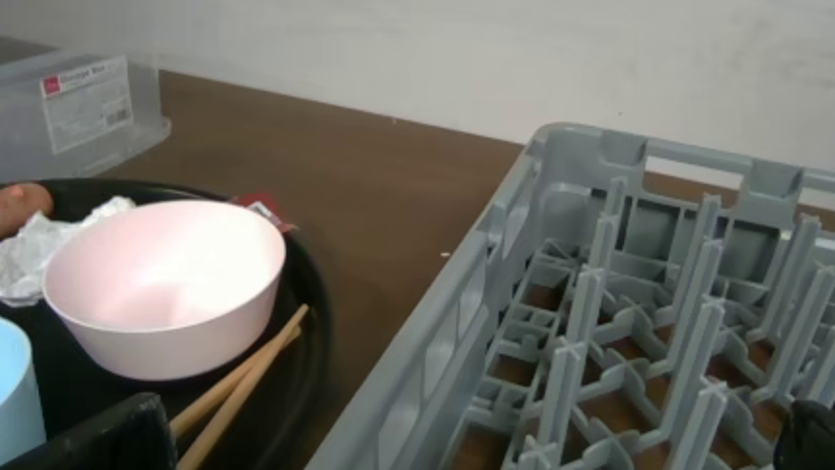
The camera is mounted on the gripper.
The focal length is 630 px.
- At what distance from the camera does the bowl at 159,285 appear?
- 14.9 inches.
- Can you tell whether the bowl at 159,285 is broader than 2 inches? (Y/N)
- Y.
